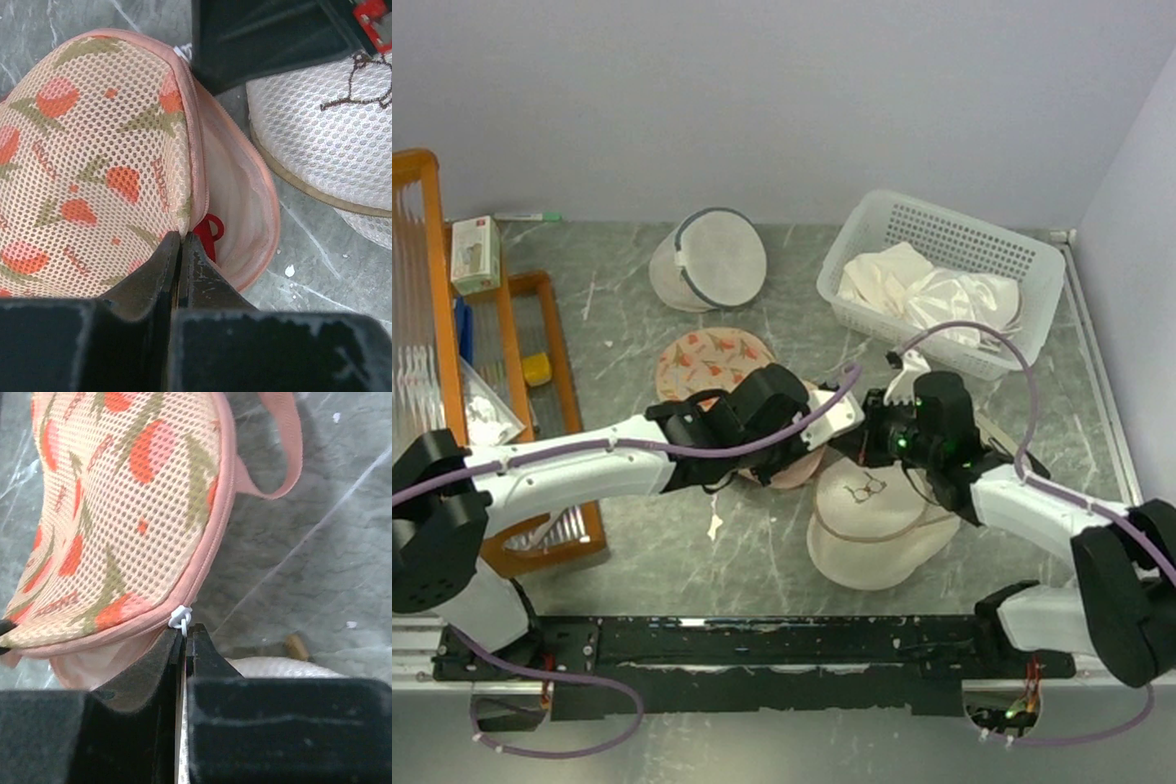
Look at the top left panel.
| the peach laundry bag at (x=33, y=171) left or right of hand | left |
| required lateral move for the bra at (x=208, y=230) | right |
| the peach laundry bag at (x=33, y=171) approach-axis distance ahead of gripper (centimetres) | 4.6 |
